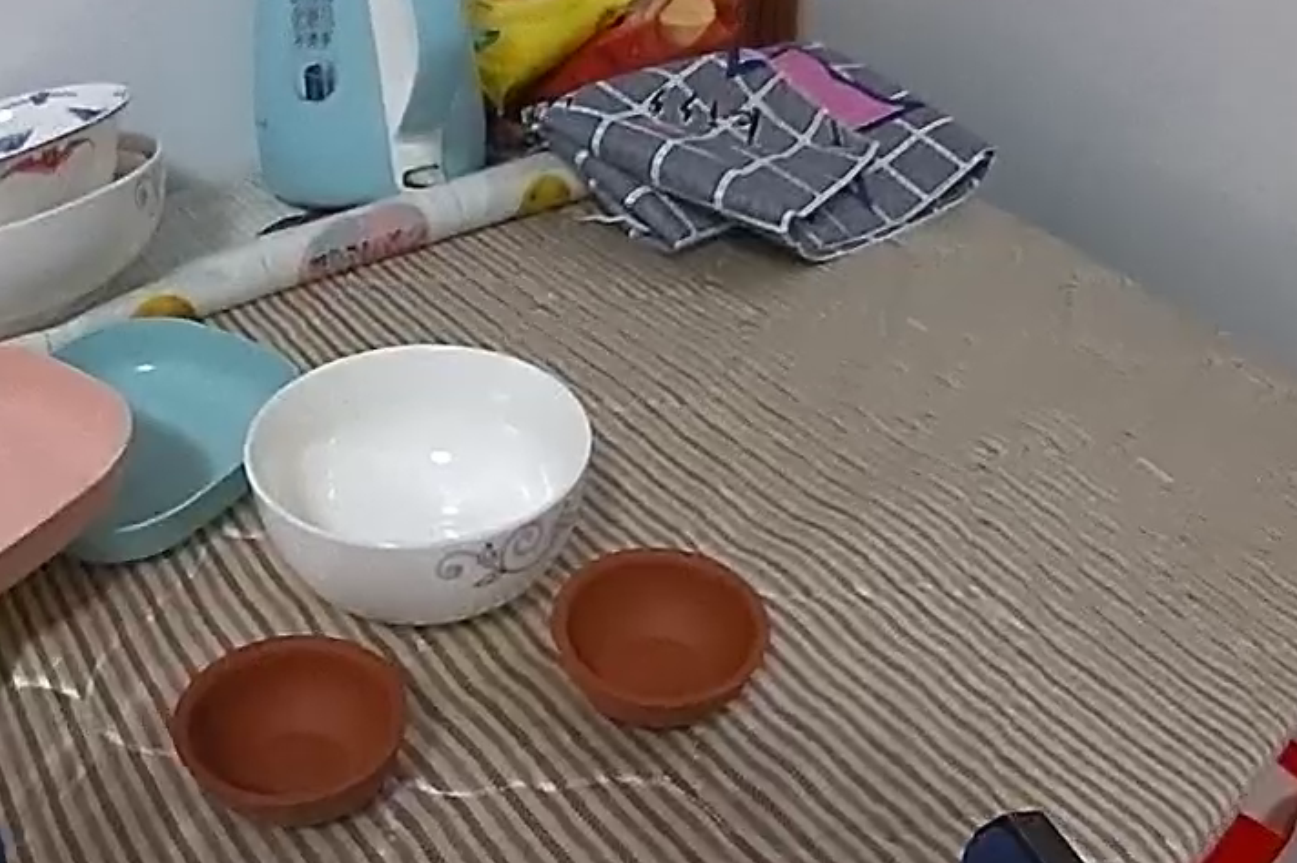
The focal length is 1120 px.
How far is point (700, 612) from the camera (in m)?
0.379
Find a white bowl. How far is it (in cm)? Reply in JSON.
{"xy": [416, 479], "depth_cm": 43.4}
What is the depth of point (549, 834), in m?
0.332
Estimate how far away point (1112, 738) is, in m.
0.350
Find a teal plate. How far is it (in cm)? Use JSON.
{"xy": [192, 381], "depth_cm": 51.3}
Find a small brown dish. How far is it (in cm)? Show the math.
Pixel: (283, 727)
Edges: (173, 732), (405, 732)
Apparent size = 405 - 173 = 232 px
Actual size: about 7.2 cm
Depth = focal length * actual size / apparent size = 1120 * 7.2 / 232 = 34.8 cm
